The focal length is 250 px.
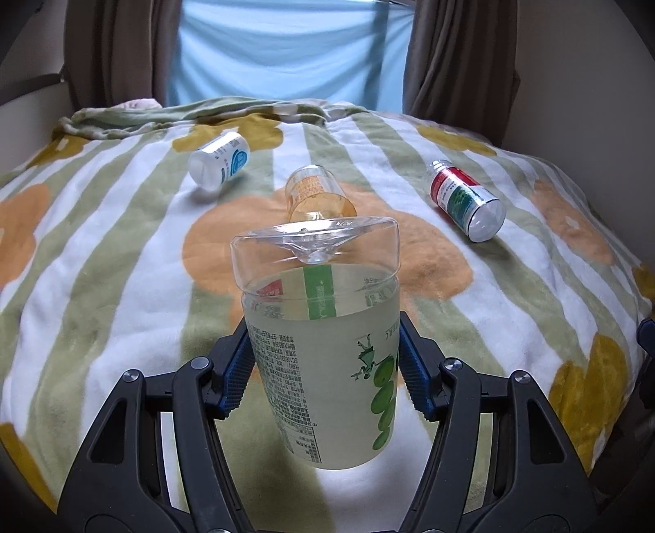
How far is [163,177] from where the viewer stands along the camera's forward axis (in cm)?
32.4

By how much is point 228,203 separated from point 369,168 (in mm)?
240

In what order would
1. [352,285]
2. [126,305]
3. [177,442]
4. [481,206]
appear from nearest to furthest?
[177,442], [352,285], [126,305], [481,206]

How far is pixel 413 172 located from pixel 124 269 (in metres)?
0.440

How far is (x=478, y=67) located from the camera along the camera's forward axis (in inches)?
31.94

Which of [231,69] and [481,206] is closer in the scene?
[481,206]

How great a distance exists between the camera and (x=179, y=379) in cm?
6.5

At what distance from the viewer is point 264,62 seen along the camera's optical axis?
2.739 ft

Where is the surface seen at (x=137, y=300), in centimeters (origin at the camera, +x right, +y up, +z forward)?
(-15.4, -3.7, 16.0)

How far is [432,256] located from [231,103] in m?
0.627

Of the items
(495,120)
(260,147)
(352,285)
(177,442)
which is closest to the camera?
(177,442)

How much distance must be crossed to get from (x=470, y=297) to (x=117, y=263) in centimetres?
34.0

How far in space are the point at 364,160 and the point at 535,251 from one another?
1.058ft

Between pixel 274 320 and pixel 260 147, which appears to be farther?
pixel 260 147

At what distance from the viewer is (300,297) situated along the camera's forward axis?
7.2cm

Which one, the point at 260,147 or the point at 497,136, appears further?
the point at 497,136

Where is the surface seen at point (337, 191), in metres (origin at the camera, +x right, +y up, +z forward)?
(0.009, 0.059, 0.233)

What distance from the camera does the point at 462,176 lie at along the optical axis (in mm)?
288

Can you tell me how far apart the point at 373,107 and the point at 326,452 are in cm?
131.7

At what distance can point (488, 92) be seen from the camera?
2.954ft

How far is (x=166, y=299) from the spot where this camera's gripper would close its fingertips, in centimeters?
13.1

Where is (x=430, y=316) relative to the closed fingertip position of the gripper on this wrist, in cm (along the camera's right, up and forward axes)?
(8.3, -1.4, 5.6)

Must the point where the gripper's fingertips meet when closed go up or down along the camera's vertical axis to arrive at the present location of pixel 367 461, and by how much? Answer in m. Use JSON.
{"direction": "down", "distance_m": 0.060}

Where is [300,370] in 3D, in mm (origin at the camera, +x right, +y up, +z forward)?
(-9, -38, 76)

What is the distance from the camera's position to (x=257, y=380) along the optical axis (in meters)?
0.136

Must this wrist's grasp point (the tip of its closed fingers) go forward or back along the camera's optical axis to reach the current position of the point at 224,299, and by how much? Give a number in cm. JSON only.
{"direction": "forward", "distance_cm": 4.6}

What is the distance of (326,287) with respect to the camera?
0.235ft
